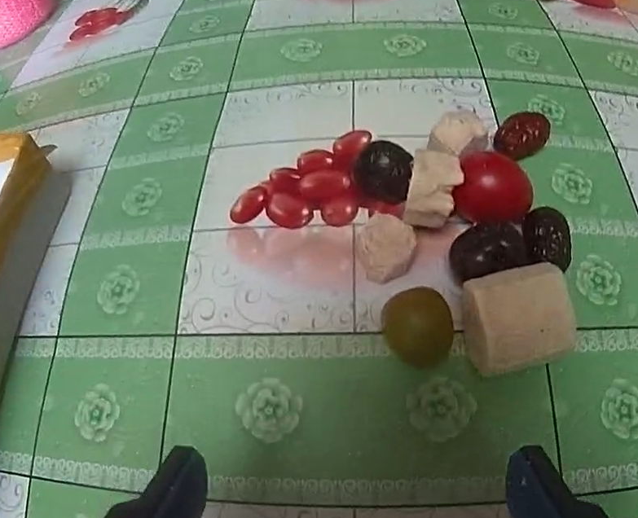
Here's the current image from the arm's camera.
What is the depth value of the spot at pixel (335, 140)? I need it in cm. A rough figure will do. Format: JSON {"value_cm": 23}
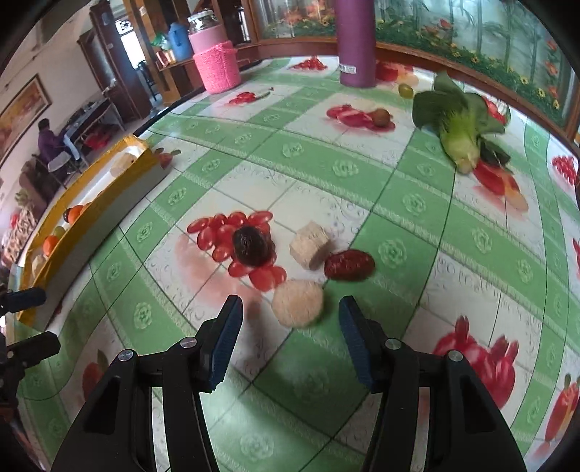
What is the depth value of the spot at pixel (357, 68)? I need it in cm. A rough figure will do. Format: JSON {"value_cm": 26}
